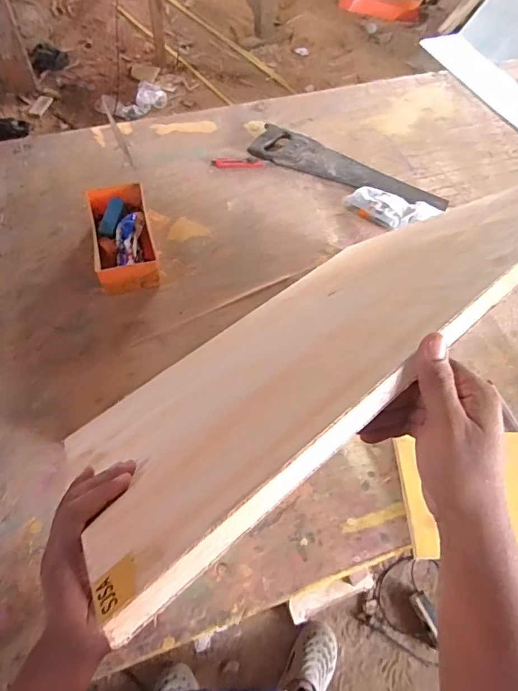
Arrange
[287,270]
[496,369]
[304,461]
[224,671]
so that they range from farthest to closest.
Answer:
1. [224,671]
2. [287,270]
3. [496,369]
4. [304,461]

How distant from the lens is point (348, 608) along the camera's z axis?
1.422 metres

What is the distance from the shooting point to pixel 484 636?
311 mm

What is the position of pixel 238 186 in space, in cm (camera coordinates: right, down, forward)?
(-5.3, -40.8, 114.4)

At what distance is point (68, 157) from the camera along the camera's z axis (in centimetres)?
116.8

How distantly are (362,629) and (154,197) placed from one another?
140.3 centimetres

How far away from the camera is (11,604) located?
0.663 meters

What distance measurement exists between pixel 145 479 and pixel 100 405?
0.465 meters

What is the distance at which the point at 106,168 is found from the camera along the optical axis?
114.9 centimetres

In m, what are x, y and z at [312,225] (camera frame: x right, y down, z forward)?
(0.128, -0.288, 1.079)

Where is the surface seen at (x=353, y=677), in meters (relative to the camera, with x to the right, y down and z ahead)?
(0.277, 0.975, 1.331)

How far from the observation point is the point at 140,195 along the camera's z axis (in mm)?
998

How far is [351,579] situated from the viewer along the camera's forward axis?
1.387 meters

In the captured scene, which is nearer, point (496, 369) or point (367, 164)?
point (496, 369)

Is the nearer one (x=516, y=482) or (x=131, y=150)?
(x=516, y=482)

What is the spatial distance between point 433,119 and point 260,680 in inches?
68.01

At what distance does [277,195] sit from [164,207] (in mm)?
284

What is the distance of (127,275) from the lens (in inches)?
35.78

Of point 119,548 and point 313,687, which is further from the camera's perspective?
point 313,687

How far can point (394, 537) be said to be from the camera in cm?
72.3

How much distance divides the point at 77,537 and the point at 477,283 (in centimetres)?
39.2

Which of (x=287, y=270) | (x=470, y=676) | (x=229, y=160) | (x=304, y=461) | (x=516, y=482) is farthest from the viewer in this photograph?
(x=229, y=160)

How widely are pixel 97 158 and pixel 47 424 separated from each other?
2.433 ft
